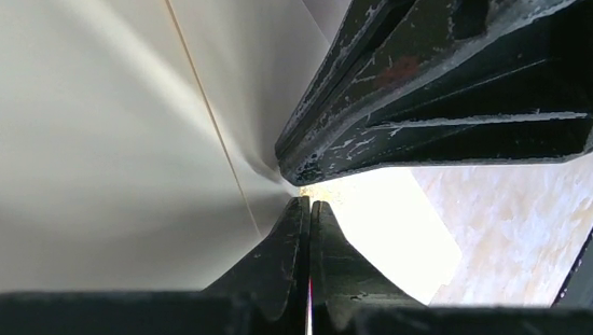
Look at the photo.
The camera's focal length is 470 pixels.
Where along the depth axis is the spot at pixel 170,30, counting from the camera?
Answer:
Estimated at 113 millimetres.
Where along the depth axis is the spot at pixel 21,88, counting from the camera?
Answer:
Estimated at 97 millimetres.
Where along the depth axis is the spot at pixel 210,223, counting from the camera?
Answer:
Estimated at 136 millimetres.
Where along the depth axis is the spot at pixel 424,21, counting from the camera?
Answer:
Estimated at 81 millimetres.
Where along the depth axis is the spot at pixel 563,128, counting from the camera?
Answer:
Estimated at 114 millimetres.
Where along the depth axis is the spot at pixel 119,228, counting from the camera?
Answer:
Estimated at 119 millimetres.
